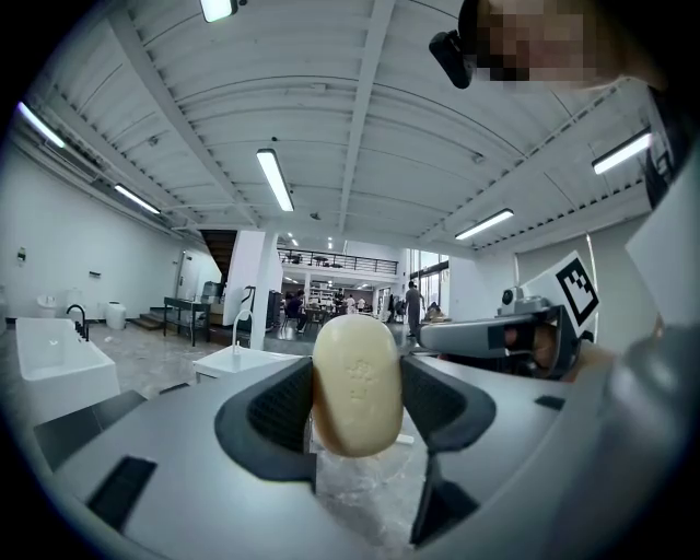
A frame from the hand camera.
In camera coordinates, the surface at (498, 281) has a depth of 3.31 meters.
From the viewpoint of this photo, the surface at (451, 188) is 1.94 meters away.
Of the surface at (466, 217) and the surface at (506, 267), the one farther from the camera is the surface at (506, 267).
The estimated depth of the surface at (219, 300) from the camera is 3.53 meters.
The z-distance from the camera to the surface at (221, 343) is 2.82 meters.
